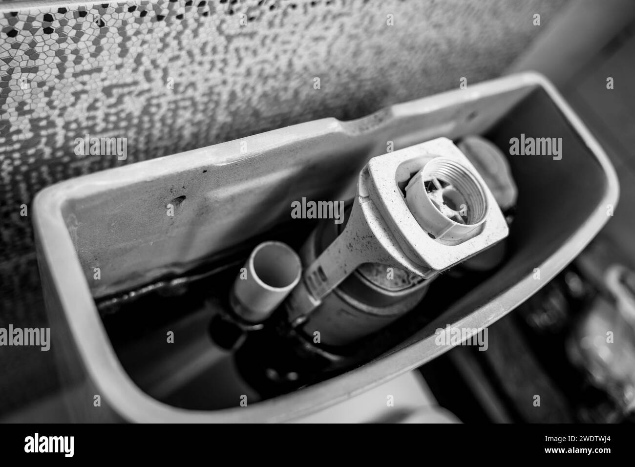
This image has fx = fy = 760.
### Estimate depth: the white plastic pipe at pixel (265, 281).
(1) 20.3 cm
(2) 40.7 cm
(2) 40.7 cm

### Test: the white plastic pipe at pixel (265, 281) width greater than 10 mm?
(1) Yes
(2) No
(1) Yes

